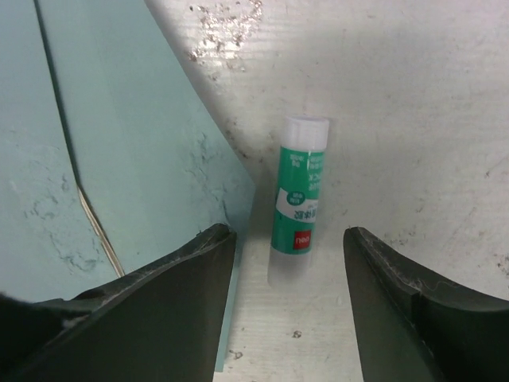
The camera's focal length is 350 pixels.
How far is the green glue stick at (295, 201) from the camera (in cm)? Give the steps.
Actual span ~ 1.8 cm
Edge pixels: (276, 199), (317, 205)
Apparent span = sqrt((317 - 276)**2 + (205 - 199)**2) = 41 px
Depth = focal length * actual span / apparent span = 350 * 1.8 / 41 = 15.4 cm
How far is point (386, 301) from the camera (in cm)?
8.2
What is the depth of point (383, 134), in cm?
15.9
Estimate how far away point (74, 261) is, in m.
0.174
